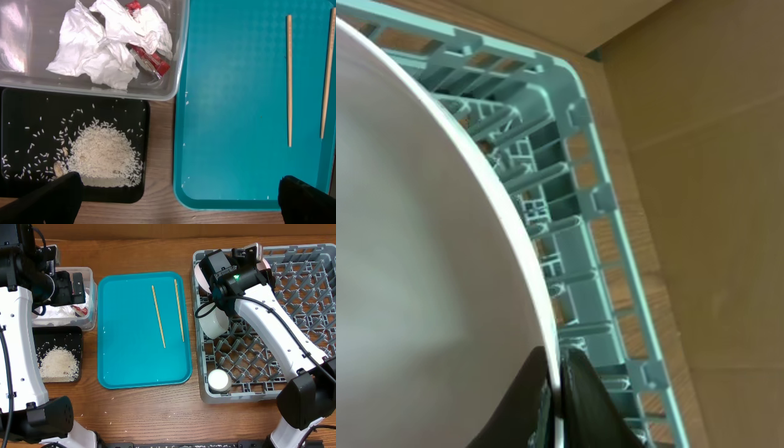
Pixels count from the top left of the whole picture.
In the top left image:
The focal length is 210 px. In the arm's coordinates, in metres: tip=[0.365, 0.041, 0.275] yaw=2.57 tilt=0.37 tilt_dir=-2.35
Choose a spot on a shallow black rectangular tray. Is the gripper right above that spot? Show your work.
Shallow black rectangular tray: at (16, 122)
Spot straight below the gripper: (169, 115)
Gap right in the picture ≈ -0.267 m
Gap up in the picture ≈ -0.015 m
Picture right, in the arm's axes = (cos(yaw), sin(yaw)) = (cos(2.57), sin(2.57)) = (-0.841, 0.541)
Picture up, in the arm's axes = (-sin(yaw), cos(yaw)) = (-0.541, -0.841)
Move = gap right × picture right + gap up × picture up = -0.267 × (-0.841, 0.541) + (-0.015) × (-0.541, -0.841) = (0.233, -0.132) m
Goal = tip + move = (0.365, 0.041) + (0.233, -0.132) = (0.598, -0.091) m
Distance to move = √(0.233² + (-0.132)²) = 0.268 m
Lined up (within 0.02 m)? 0.268 ≥ 0.02, so no
